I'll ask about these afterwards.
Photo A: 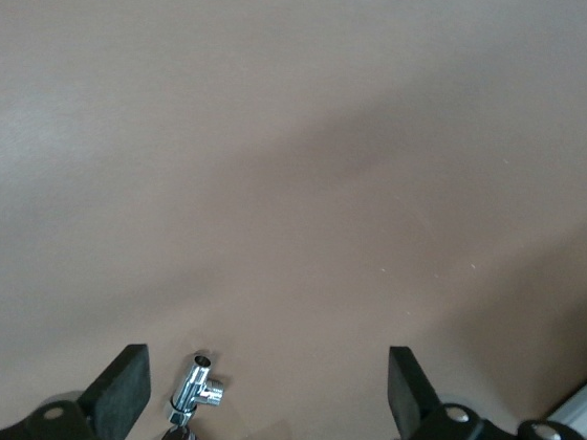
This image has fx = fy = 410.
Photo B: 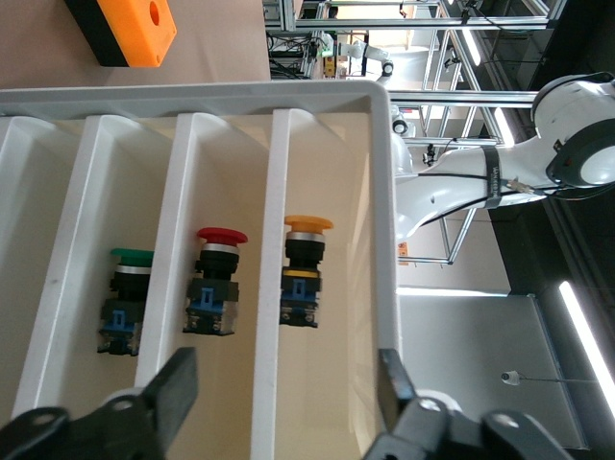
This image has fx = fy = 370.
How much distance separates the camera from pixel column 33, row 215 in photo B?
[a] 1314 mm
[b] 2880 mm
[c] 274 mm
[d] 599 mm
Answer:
c
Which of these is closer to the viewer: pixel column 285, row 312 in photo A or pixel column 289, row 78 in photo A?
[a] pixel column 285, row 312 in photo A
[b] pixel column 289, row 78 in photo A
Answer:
b
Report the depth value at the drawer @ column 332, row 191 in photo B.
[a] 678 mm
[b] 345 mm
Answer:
b
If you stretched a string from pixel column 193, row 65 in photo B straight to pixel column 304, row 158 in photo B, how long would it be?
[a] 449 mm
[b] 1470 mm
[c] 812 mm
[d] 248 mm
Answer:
a
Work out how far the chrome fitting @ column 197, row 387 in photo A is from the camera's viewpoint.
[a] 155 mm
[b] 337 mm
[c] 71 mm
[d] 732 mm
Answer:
b
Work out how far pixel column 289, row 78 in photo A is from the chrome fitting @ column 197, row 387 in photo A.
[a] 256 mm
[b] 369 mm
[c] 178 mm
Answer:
a
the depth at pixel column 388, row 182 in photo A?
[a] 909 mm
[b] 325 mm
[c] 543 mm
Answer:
b
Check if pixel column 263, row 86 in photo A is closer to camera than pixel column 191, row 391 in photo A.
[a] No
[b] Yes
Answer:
b
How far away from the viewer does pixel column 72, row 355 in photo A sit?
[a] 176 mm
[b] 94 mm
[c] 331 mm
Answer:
c
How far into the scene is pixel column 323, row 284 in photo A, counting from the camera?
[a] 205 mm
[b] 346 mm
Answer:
b
